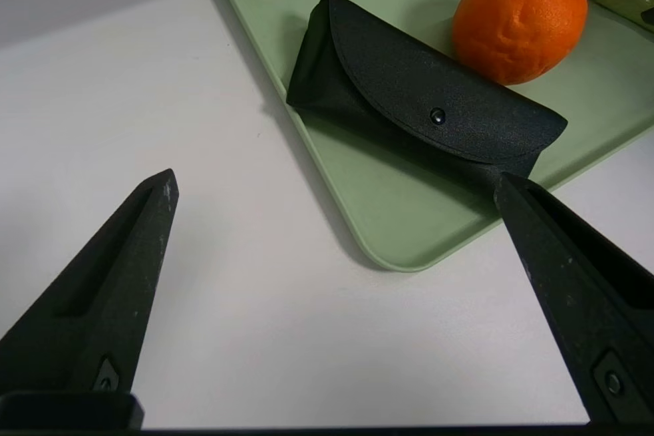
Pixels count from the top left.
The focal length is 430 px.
Looking at the picture, what's the actual width of the black case in cm? Digits only. -> 6.3
If you measured from the camera, would the pale green tray or the black case be closer? -> black case
